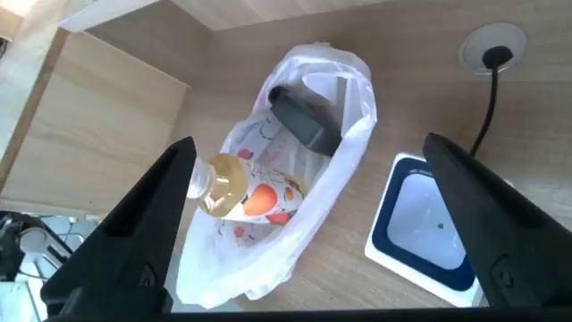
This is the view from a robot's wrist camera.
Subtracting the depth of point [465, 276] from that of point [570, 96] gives 40mm.
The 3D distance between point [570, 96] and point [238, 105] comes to 453mm.
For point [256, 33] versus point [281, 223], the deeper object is point [256, 33].
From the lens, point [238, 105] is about 551mm away.
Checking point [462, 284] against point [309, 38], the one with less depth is point [462, 284].
